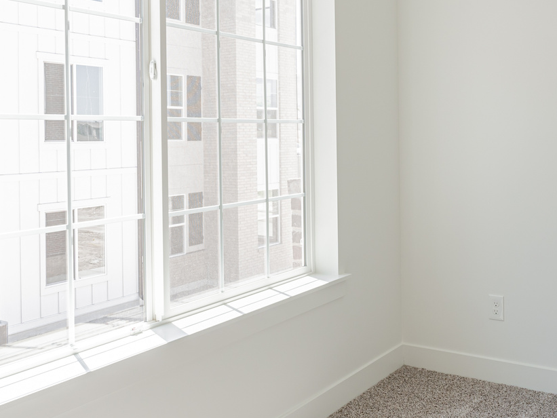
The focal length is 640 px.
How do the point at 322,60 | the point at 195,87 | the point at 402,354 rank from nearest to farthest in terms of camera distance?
the point at 195,87 < the point at 322,60 < the point at 402,354

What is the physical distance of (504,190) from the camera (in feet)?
10.1

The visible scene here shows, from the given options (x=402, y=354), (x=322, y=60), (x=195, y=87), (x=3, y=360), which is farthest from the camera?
(x=402, y=354)

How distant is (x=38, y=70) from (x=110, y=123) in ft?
0.91

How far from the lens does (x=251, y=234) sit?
8.93 ft

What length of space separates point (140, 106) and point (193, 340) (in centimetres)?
79

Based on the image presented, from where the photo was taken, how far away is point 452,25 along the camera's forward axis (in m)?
3.13

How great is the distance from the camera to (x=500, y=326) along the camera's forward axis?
10.4ft

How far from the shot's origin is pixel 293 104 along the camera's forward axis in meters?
2.90

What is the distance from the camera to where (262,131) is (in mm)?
2742

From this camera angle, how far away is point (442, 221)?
3.31 metres

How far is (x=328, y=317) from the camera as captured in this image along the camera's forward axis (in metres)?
2.97

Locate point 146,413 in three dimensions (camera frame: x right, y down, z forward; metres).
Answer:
(-0.39, 0.62, 2.17)

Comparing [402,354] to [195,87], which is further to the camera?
[402,354]

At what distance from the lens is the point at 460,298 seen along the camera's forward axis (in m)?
3.30

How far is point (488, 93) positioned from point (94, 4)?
6.24ft

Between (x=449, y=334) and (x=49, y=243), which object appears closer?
(x=49, y=243)

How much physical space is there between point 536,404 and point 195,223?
1.76 m

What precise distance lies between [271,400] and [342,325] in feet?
1.81

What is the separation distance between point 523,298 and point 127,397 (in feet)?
6.24

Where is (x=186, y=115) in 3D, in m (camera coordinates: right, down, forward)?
(-0.32, -0.35, 2.36)

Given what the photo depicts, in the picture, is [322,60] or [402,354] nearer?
[322,60]

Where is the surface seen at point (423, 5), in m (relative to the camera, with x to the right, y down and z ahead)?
(0.76, -1.08, 3.21)
